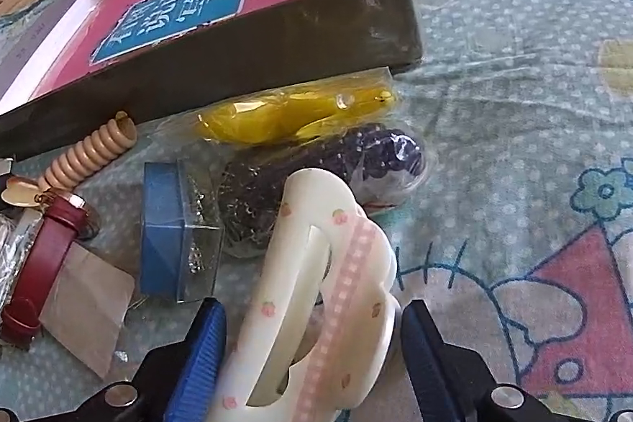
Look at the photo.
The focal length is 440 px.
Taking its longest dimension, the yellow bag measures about 6.5 cm.
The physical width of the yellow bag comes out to 1.8 cm.
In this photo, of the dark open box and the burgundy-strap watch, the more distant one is the dark open box.
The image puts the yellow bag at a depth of 13.7 cm.
